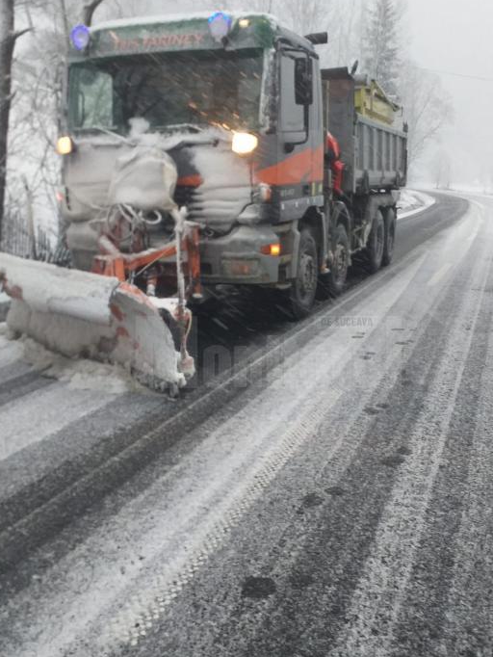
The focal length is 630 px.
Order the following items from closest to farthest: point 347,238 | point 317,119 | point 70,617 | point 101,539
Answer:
point 70,617 < point 101,539 < point 317,119 < point 347,238

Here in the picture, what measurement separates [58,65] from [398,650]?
593 centimetres

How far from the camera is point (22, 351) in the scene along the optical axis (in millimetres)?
5167

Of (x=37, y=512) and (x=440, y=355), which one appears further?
(x=440, y=355)

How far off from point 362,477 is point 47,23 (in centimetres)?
1842

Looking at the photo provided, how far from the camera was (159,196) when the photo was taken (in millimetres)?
5199

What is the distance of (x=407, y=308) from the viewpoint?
7112mm

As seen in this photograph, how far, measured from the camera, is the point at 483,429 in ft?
12.2

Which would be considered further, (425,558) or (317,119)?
(317,119)

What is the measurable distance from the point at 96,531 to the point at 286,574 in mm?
839

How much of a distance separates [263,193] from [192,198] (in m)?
0.61

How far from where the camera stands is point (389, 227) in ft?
36.2

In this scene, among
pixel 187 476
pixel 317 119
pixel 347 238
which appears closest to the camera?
pixel 187 476

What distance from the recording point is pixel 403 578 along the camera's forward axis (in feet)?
7.61

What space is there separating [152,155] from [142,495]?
3.18m

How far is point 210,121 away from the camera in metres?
5.44

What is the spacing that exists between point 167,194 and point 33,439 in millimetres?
2401

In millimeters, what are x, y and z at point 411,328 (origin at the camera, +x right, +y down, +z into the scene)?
(1610, 5, 6137)

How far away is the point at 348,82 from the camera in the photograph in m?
7.92

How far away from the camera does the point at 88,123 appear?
5.83 meters

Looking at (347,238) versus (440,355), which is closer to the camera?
(440,355)

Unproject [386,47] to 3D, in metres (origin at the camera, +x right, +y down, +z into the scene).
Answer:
(10.15, -20.29, 46.42)

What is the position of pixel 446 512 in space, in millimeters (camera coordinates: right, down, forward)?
(898, 824, 2795)
